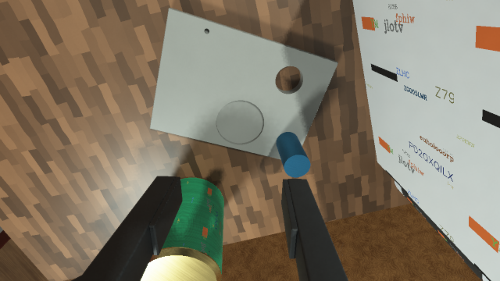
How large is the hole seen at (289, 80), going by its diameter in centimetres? 2.7
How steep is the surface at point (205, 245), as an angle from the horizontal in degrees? 90
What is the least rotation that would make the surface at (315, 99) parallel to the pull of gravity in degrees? 90
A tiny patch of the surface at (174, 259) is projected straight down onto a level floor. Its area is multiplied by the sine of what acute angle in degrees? 89
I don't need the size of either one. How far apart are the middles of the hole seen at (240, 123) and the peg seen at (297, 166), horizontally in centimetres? 5.5
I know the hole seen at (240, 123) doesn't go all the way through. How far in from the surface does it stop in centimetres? 0.4
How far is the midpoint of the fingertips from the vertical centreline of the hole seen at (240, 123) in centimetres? 3.3
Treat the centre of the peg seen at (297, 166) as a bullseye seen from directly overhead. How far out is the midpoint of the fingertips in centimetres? 8.0
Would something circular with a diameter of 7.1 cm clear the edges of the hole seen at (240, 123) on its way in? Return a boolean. false
